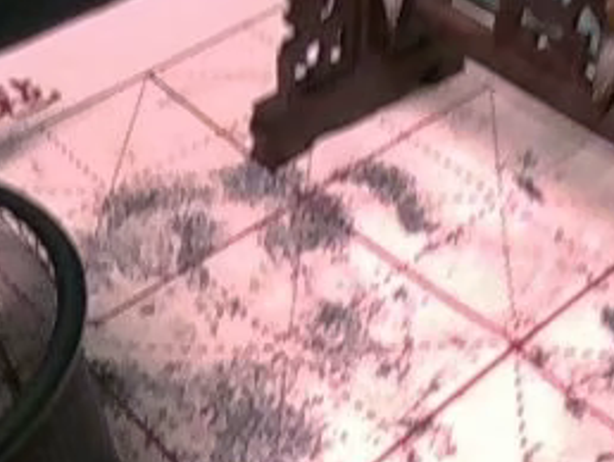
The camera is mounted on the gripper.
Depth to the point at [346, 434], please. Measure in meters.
0.266 meters

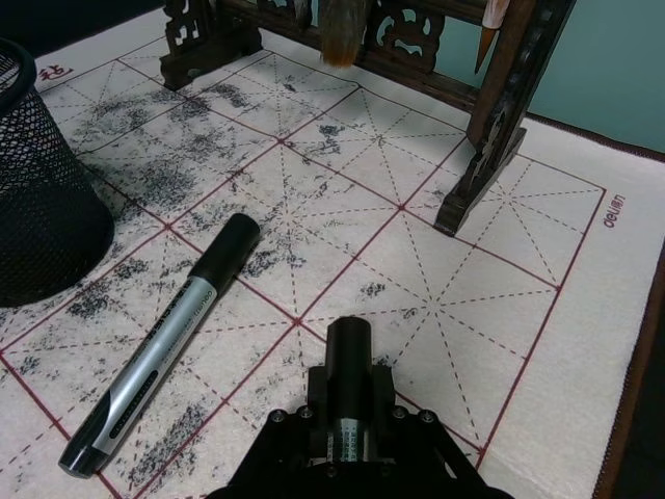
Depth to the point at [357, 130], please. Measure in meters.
0.303 meters

